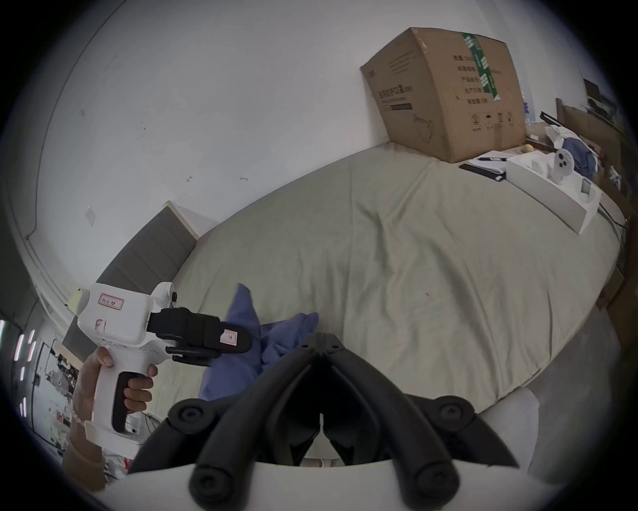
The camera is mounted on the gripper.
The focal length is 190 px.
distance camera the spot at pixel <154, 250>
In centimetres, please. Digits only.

85.3

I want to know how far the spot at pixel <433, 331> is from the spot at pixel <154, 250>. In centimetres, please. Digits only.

130.9

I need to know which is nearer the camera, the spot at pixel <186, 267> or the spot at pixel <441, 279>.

spot at pixel <441, 279>

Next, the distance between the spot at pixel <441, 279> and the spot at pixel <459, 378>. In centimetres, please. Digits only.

15.6

